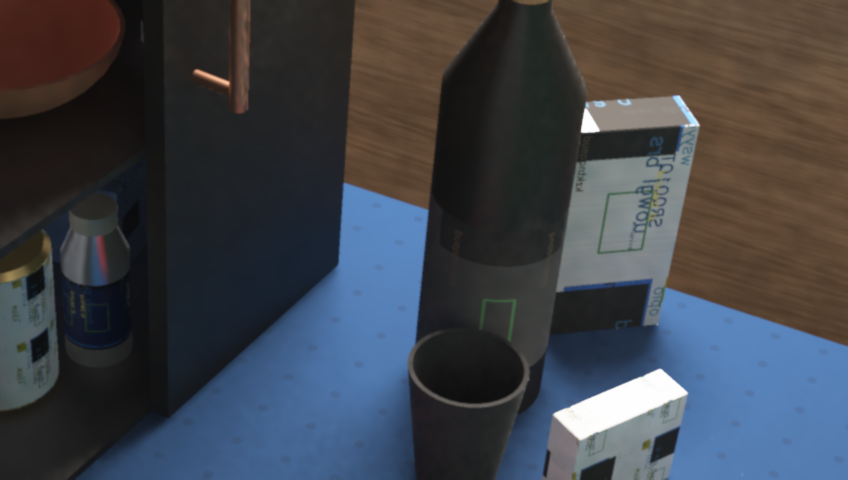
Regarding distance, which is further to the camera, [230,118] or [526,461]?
[526,461]

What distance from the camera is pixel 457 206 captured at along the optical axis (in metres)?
1.016

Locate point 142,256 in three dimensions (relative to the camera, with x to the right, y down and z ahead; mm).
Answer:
(-204, 12, 1210)

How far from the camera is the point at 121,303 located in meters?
1.089

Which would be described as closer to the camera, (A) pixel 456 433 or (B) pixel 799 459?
(A) pixel 456 433

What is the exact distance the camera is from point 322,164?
1143 mm

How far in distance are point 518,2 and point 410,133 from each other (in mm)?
659

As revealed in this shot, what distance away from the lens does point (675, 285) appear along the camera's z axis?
61.93 inches

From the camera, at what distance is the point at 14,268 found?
1.009m

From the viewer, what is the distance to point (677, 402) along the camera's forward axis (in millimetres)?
1033

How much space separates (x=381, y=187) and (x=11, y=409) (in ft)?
2.151

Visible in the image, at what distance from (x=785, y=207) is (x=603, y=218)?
401 millimetres

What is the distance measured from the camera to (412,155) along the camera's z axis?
63.89 inches

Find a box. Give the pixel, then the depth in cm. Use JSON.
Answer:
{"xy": [624, 213], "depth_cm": 113.4}

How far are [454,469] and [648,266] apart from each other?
233 mm

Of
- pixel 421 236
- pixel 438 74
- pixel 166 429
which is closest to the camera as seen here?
pixel 166 429

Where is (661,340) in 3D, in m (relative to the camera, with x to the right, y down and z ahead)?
(0.169, 0.072, 1.190)

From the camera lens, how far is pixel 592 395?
113.6cm
